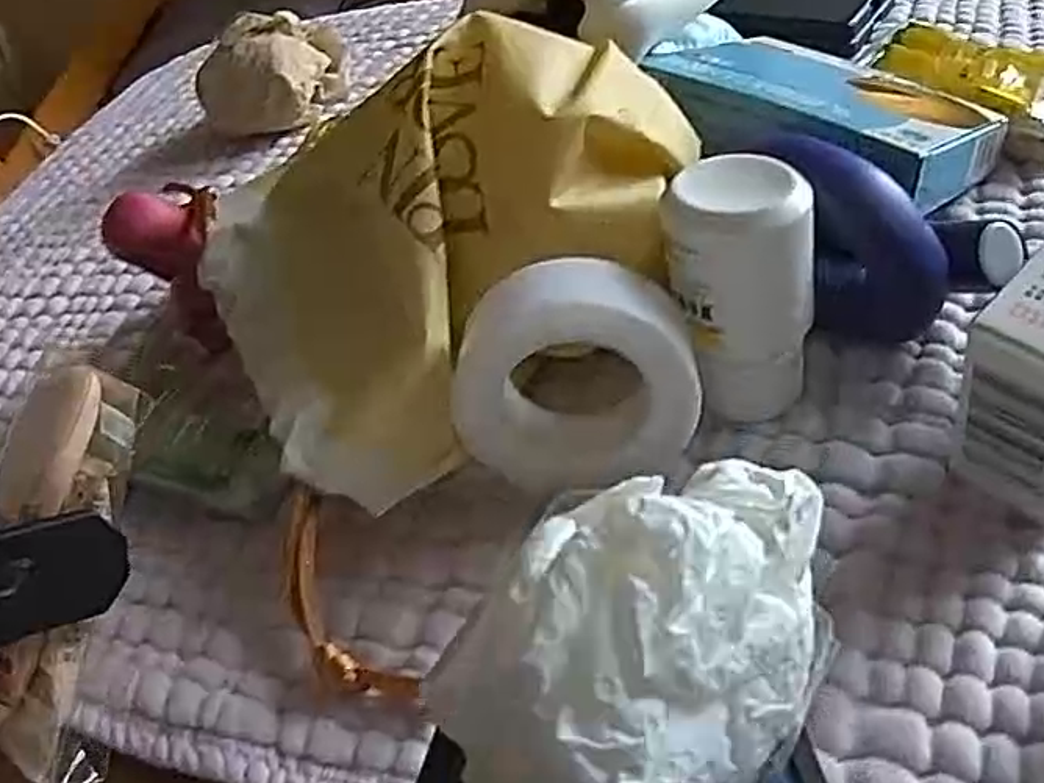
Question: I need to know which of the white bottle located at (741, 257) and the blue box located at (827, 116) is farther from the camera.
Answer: the blue box

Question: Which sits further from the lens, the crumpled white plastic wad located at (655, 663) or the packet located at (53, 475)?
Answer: the packet

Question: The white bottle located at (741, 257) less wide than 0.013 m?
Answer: nope

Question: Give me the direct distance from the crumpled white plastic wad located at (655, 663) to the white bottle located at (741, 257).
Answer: roughly 0.109 m

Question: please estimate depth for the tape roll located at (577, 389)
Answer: roughly 0.204 m

